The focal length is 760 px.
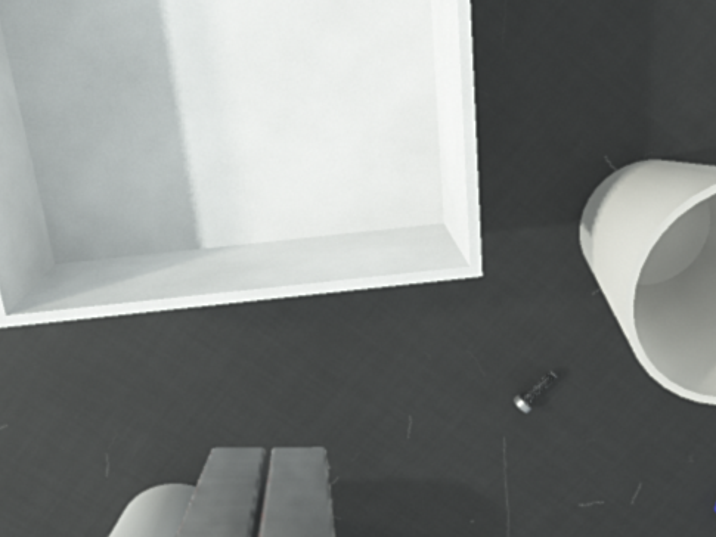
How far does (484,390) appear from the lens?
38.9 centimetres

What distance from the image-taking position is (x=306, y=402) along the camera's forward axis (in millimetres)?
385

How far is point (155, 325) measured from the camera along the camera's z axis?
366 mm

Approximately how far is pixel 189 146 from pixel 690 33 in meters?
0.227

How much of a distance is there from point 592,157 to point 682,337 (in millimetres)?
89

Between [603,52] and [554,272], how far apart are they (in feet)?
0.341

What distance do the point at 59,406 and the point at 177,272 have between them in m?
0.112

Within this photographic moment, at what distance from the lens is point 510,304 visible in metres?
0.374

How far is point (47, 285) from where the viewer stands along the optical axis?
0.322m

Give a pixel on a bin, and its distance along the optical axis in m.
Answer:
[200, 89], 0.327 m

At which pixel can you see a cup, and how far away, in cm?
(709, 275), 35.5 cm

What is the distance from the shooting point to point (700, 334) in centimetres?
33.2

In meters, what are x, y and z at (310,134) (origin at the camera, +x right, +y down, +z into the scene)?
(-0.021, -0.060, 0.336)

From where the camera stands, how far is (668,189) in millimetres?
289

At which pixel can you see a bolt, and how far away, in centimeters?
[535, 393], 38.4 centimeters

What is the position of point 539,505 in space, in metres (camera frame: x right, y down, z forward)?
(0.097, 0.127, 0.415)

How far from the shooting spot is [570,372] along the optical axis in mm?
388
